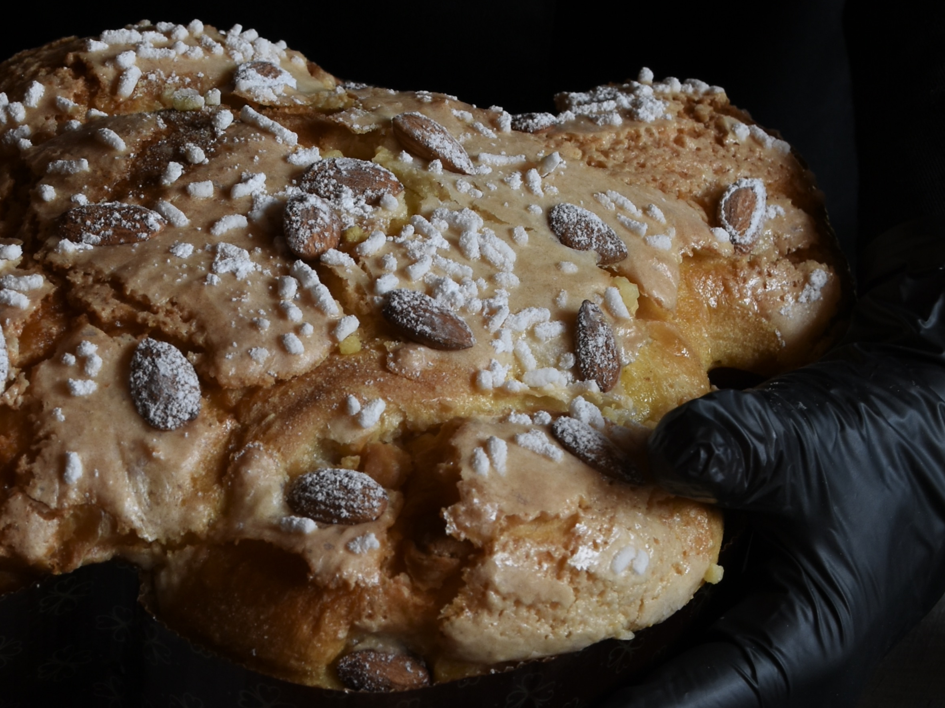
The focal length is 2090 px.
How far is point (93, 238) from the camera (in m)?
0.453
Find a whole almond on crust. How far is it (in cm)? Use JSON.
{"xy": [108, 223], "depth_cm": 45.4}
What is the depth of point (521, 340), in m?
0.448
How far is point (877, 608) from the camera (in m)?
0.466
